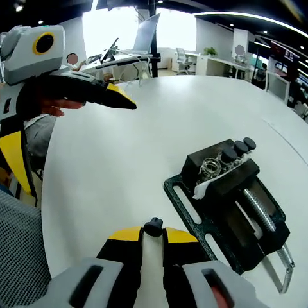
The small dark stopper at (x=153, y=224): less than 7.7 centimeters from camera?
no
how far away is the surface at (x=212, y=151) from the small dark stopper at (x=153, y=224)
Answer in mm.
103 millimeters
